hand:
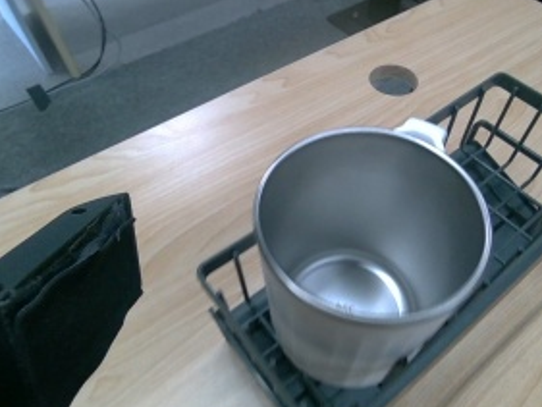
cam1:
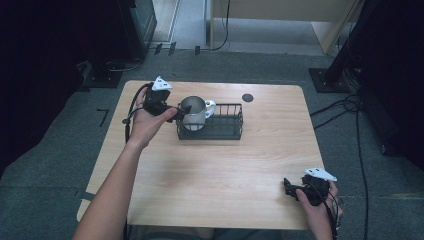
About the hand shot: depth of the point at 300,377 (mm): 241
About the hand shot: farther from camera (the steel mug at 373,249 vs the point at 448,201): steel mug at 373,249
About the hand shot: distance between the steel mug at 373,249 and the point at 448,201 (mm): 55
